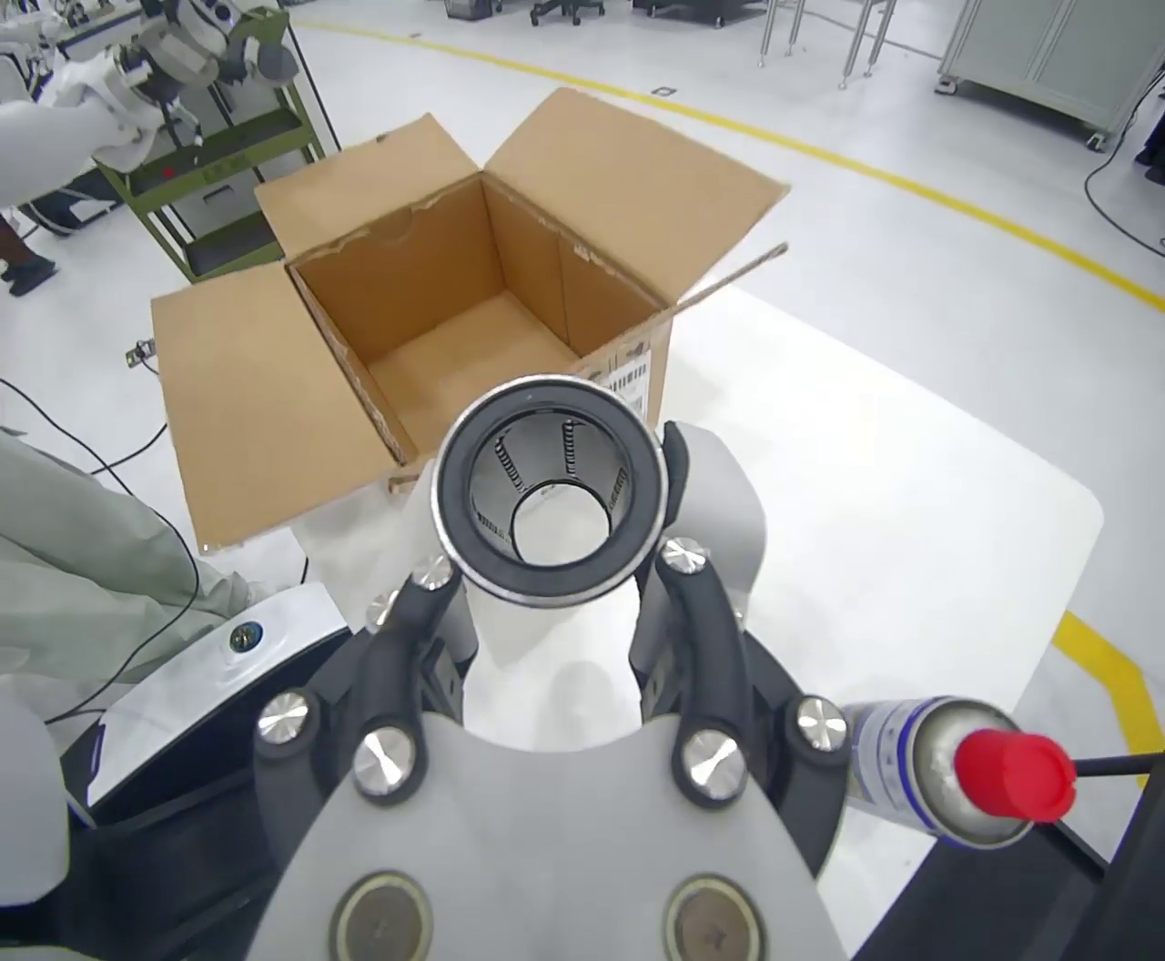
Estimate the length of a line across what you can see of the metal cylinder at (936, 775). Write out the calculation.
Physical size ≈ 5.8 cm
Opposite edges: (933, 698), (940, 836)
Size in pixels = √((940 - 933)² + (836 - 698)²) = 138 px
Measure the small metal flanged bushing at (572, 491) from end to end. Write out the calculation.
Physical size ≈ 5.0 cm
Opposite edges: (432, 491), (666, 491)
Size in pixels = 666 - 432 = 234 px
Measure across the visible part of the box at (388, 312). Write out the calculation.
Physical size ≈ 48.9 cm
Opposite edges: (161, 378), (775, 202)
Size in pixels = √((775 - 161)² + (378 - 202)²) = 639 px
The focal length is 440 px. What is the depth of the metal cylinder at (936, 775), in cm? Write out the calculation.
Depth = focal length × physical size / size in pixels = 440 × 5.8 / 138 = 18.5 cm
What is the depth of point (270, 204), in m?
0.446
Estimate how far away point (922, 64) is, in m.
2.274
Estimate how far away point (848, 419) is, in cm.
45.1
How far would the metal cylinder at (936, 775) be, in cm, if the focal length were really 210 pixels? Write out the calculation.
Depth = focal length × physical size / size in pixels = 210 × 5.8 / 138 = 8.8 cm
